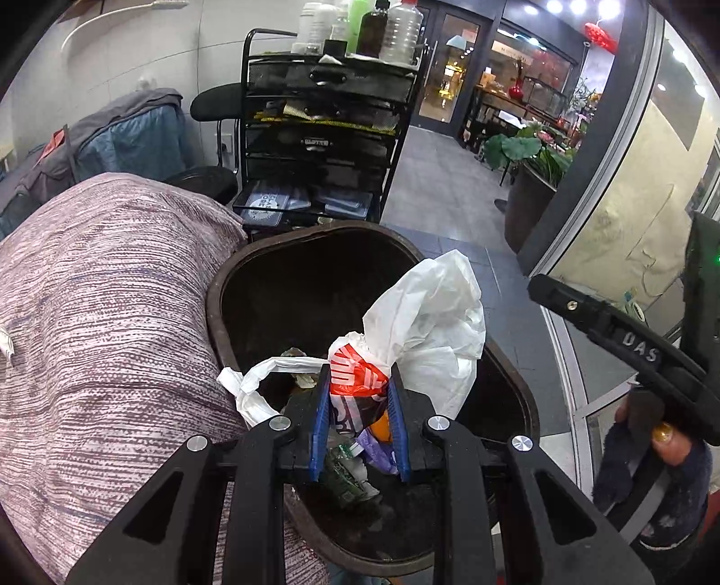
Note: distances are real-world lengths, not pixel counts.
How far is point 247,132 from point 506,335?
1210 mm

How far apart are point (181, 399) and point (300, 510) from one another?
94 millimetres

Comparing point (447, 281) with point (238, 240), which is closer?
point (447, 281)

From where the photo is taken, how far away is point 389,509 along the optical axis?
329 mm

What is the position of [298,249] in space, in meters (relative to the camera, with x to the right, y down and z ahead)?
(-0.063, -0.052, 0.270)

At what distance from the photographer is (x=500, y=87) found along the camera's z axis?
8.328 feet

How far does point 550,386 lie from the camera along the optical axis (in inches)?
38.26

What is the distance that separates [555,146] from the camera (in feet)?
4.70

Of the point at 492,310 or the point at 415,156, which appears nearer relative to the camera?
the point at 492,310

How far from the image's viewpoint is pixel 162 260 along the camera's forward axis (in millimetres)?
161

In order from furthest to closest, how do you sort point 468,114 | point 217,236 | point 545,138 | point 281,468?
point 468,114, point 545,138, point 217,236, point 281,468

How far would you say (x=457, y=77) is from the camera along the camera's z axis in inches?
107.35

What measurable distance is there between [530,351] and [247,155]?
129.2 cm

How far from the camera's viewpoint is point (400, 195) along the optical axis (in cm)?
180.5

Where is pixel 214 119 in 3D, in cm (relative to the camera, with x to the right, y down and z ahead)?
(-48.1, -59.6, 66.4)

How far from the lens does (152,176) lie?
2.090ft

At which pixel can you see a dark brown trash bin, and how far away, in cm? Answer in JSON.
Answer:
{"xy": [225, 288], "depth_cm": 21.3}

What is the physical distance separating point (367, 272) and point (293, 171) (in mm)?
392
